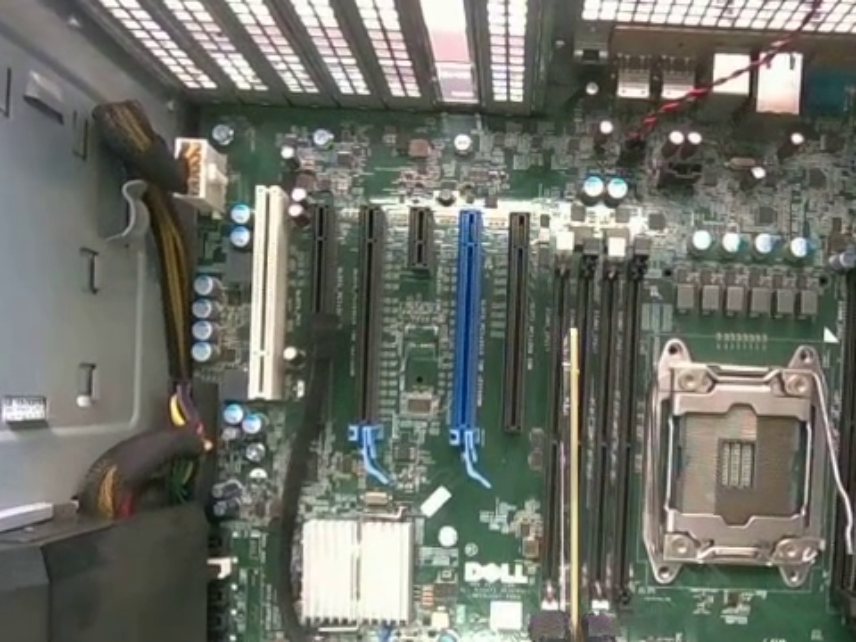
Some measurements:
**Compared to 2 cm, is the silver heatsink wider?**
Yes

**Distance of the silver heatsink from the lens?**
The depth is 29.2 cm.

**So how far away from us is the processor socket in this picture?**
Looks like 29.6 cm.

